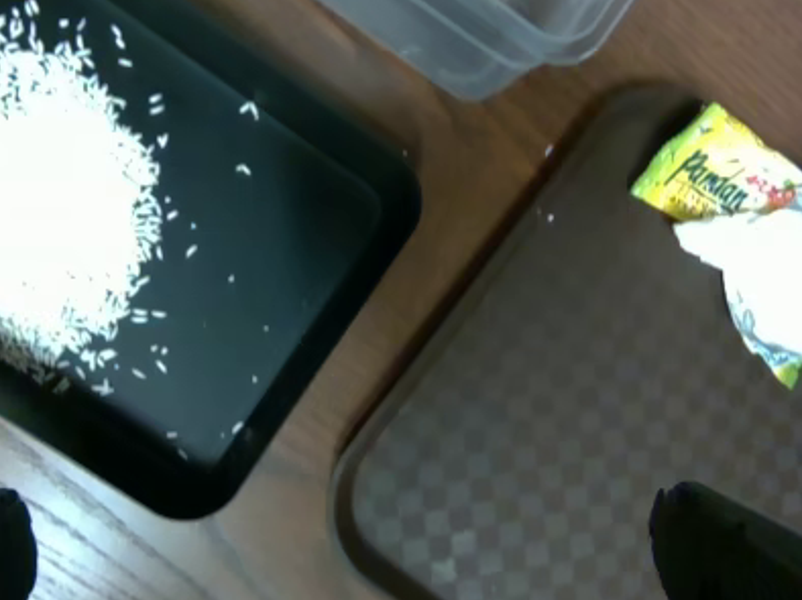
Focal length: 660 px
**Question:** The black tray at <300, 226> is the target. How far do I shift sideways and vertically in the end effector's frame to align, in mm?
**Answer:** 19mm left; 44mm down

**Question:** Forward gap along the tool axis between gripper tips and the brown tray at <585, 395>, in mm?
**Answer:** 210mm

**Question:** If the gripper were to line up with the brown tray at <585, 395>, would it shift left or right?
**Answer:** right

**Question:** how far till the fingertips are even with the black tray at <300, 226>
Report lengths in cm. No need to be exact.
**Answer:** 23cm

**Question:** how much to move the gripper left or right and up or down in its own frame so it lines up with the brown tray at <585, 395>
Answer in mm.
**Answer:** 127mm right; 127mm down

